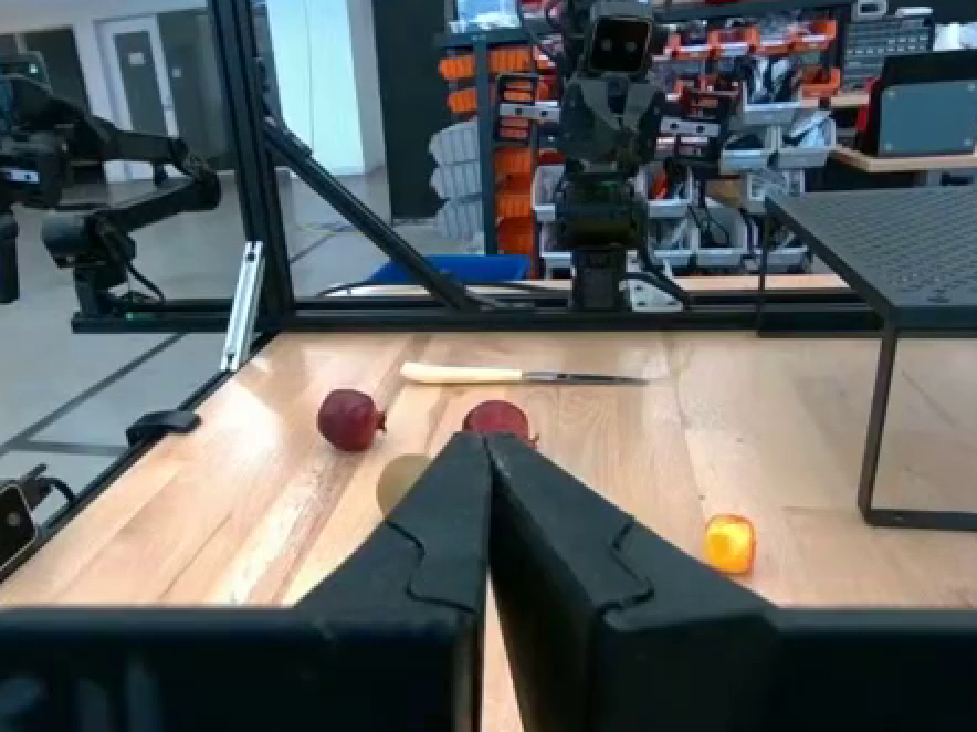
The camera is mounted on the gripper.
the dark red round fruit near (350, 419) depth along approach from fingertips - 39 cm
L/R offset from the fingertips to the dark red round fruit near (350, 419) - Left 6 cm
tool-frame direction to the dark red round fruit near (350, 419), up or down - Down
